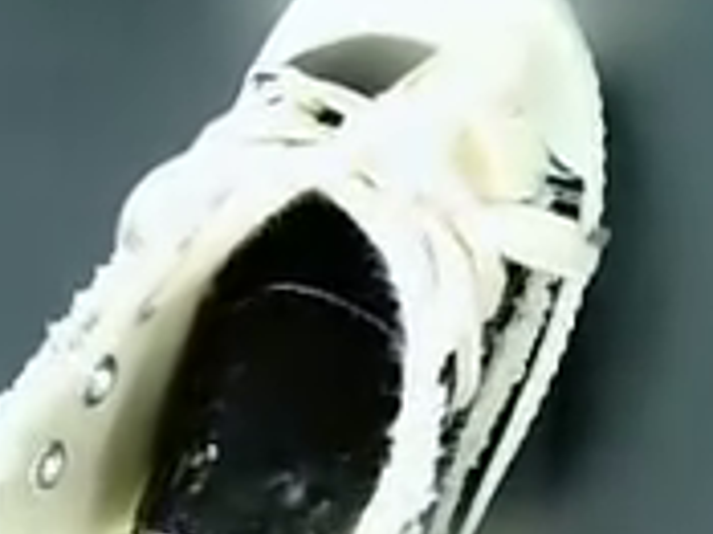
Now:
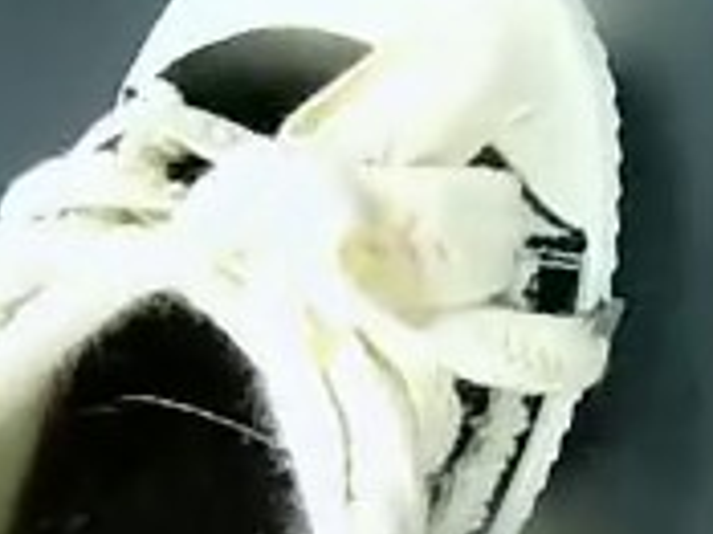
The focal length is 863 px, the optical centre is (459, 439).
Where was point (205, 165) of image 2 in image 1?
[338, 115]
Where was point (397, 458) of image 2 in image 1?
[480, 311]
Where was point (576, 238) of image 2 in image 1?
[578, 182]
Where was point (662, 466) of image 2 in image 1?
[641, 374]
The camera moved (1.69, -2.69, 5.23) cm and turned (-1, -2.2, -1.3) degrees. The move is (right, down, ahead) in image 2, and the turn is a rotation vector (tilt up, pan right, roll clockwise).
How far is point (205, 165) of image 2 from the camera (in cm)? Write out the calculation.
In image 1: (338, 115)
Lens distortion: too large to triangulate
Depth ~ 9.7 cm
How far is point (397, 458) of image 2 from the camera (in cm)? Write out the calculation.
In image 1: (480, 311)
Lens distortion: small
Without the rotation = (480, 311) rotated by (1, 2.2, 1.3) degrees = (516, 296)
Parallax in y = 296 - 458 = -162 px
Pixels from centre = 296 - 439 = -143 px
Depth = (focal length * move down - pixels from centre * move ahead) / parallax = (863 * (-2.69) - (-143) * 5.23) / (-162) = (-2321.47 - (-747.89)) / (-162) = -1573.58 / (-162) = 9.7 cm
